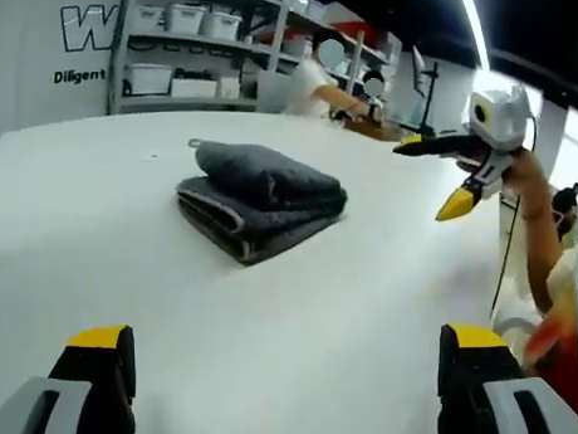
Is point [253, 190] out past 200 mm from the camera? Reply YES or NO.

YES

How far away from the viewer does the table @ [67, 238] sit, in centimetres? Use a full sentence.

The table @ [67, 238] is at a depth of 22 cm.

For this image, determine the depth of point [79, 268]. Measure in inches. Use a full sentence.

Along the camera's viewing axis, point [79, 268] is 7 in out.

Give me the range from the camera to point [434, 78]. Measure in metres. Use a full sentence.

The camera sees point [434, 78] at a depth of 1.81 m.

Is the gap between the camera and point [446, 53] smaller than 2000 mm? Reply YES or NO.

NO

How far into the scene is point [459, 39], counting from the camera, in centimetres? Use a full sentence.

The camera is separated from point [459, 39] by 350 cm.

